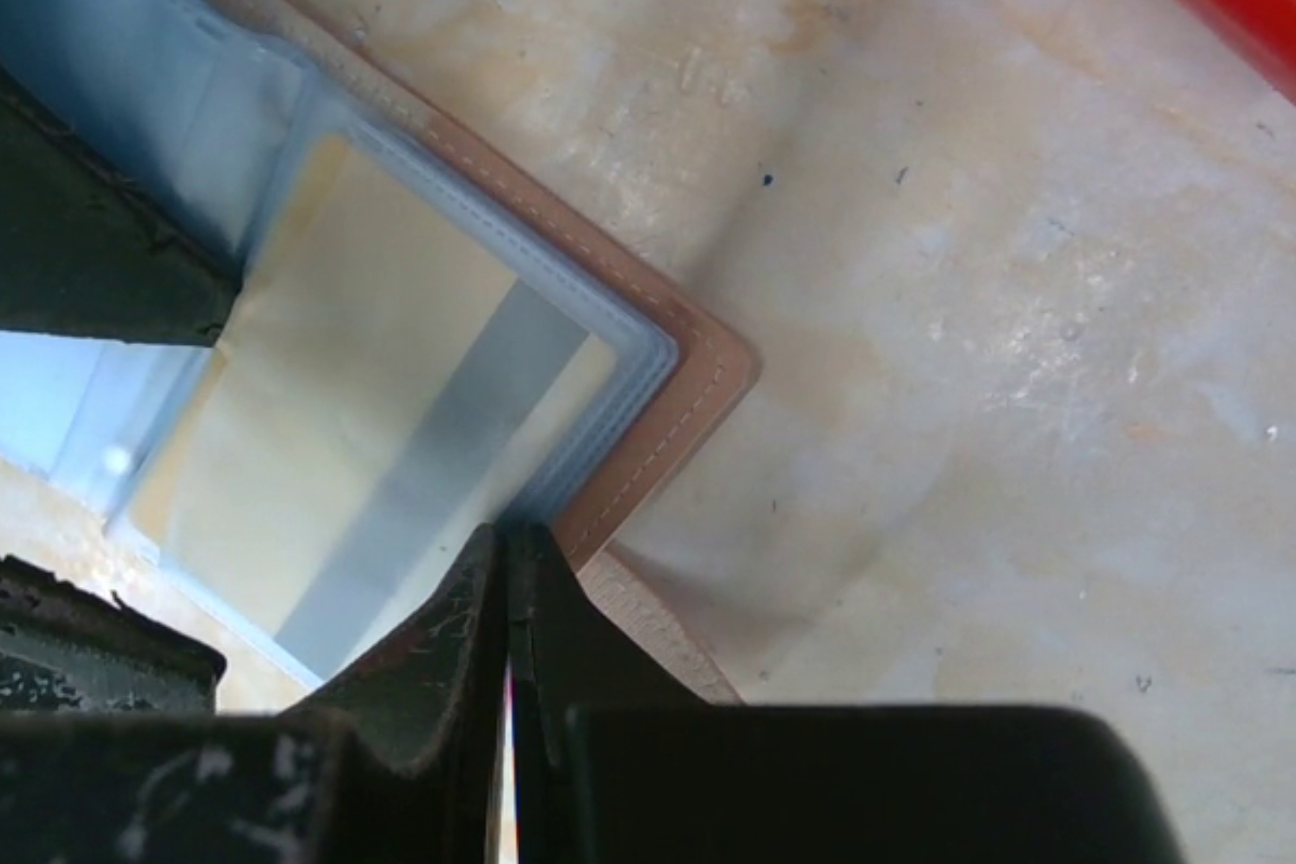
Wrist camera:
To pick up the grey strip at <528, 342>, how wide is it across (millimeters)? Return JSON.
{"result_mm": 12}

